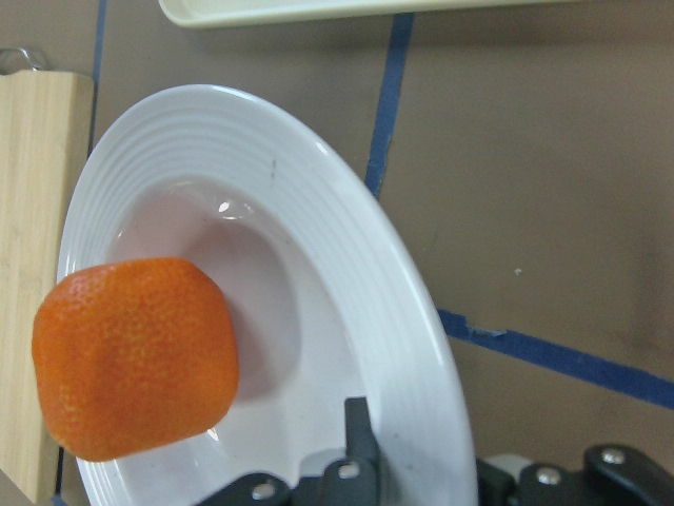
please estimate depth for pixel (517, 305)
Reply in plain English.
The camera is 18.7 cm from pixel (517, 305).

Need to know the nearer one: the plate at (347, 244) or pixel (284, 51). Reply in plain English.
It looks like the plate at (347, 244) is nearer.

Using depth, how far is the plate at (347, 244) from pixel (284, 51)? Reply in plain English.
They're about 15.8 cm apart.

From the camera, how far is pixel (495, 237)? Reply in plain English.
Estimated at 19.1 cm.

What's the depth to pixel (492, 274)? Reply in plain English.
It's 19.2 cm away.

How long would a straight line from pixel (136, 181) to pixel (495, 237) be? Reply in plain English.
Roughly 14.0 cm in a straight line.

